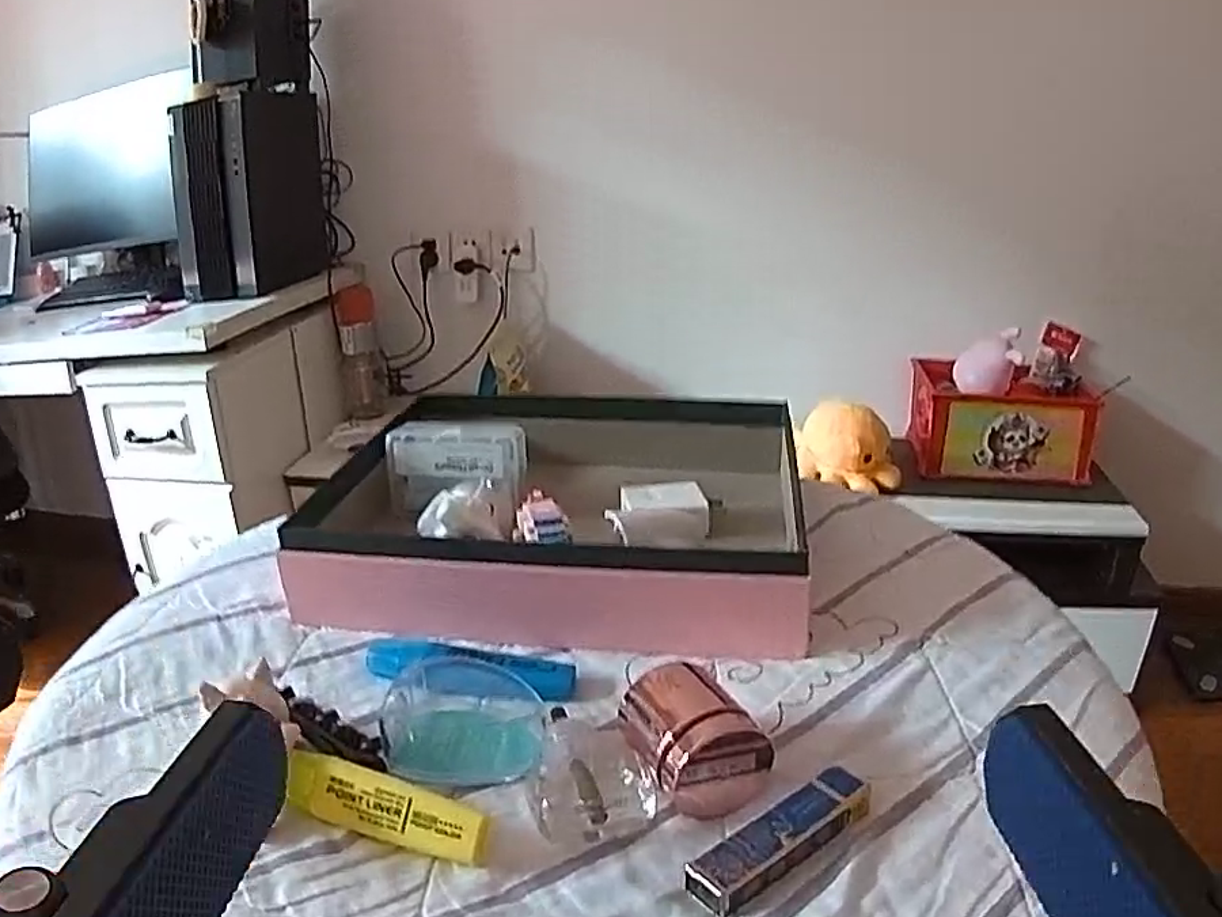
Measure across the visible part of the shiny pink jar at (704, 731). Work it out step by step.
Actual span ≈ 4.3 cm
Opposite edges: (647, 769), (740, 708)
Span in the image = √((740 - 647)² + (769 - 708)²) = 111 px
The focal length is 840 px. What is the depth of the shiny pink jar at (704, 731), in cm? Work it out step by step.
Distance from the camera = focal length · actual span / span in the image = 840 · 4.3 / 111 = 32.5 cm
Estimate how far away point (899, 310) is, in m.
1.502
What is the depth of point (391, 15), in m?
1.426
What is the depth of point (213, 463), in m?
1.214
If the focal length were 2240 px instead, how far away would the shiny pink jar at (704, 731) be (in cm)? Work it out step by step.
Distance from the camera = focal length · actual span / span in the image = 2240 · 4.3 / 111 = 86.8 cm
